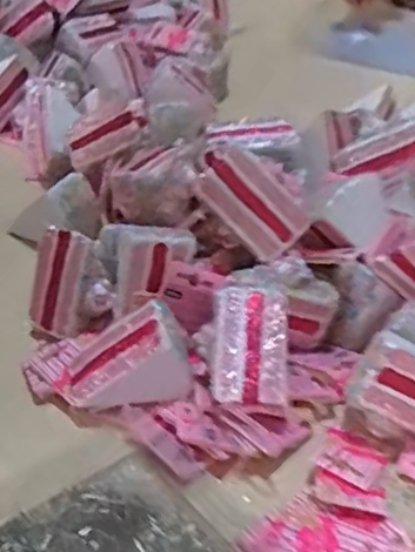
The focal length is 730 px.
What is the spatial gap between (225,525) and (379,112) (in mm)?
529

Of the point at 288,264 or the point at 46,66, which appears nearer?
the point at 288,264

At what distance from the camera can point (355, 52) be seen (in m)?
1.15

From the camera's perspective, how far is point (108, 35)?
3.349 ft

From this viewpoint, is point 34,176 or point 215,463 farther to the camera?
point 34,176

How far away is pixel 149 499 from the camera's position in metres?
0.48

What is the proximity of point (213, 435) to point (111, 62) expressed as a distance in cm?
61.8

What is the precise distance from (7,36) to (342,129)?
447 mm

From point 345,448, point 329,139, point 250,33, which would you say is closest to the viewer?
point 345,448

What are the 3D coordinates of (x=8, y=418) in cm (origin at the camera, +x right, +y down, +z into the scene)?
(-22.5, 16.1, 80.3)

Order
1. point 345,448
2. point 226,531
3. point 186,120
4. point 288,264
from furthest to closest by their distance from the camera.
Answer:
point 186,120
point 288,264
point 345,448
point 226,531

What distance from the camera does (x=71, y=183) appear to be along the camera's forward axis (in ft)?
2.39

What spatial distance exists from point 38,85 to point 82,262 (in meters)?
0.40

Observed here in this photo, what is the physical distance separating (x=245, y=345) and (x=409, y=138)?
13.90 inches

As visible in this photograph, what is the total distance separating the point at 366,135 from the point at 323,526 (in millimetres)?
440

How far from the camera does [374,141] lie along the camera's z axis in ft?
2.52

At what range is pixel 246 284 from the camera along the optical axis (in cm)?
56.7

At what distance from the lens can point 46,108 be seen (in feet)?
2.81

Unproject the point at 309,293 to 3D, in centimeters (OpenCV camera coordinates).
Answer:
(8.1, 1.5, 59.7)

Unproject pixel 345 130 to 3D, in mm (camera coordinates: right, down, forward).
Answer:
(137, -144, 779)

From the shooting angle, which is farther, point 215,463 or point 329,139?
point 329,139

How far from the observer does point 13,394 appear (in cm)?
79.8

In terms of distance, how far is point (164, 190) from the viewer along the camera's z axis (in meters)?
0.63
